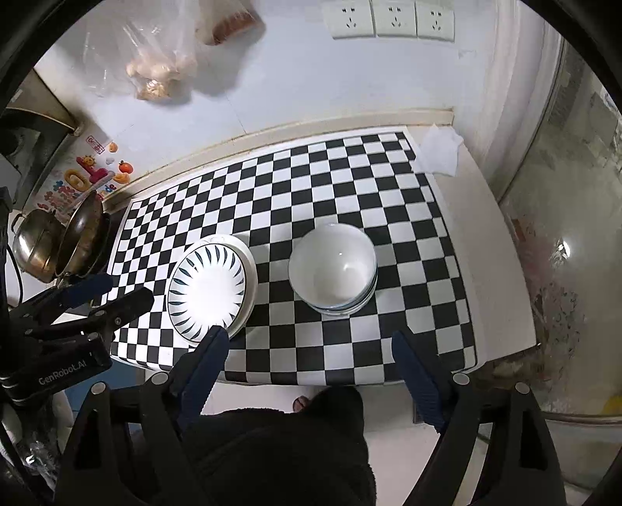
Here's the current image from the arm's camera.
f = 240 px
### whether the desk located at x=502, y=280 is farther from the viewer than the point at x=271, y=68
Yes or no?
no

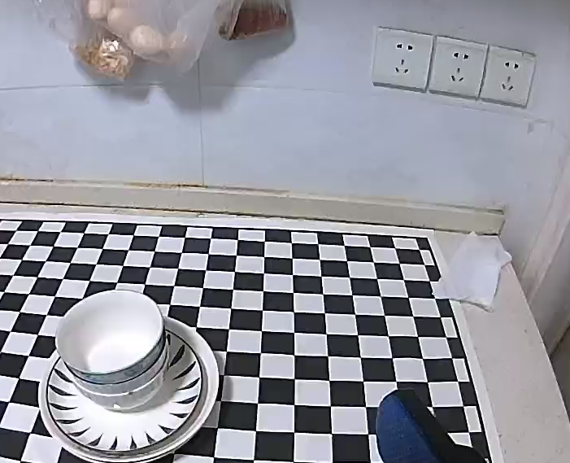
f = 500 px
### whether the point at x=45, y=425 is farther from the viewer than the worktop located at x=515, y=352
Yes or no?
no

